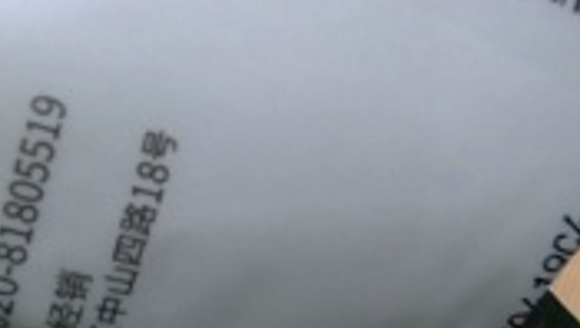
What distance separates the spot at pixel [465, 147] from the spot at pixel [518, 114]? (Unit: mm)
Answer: 5 mm
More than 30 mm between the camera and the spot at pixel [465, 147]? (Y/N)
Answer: Y
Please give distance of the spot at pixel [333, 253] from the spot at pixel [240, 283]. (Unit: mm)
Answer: 8 mm
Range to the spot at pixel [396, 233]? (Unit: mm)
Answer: 62 mm
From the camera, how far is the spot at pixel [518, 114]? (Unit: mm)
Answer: 62 mm
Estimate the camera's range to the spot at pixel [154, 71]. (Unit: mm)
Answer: 55 mm
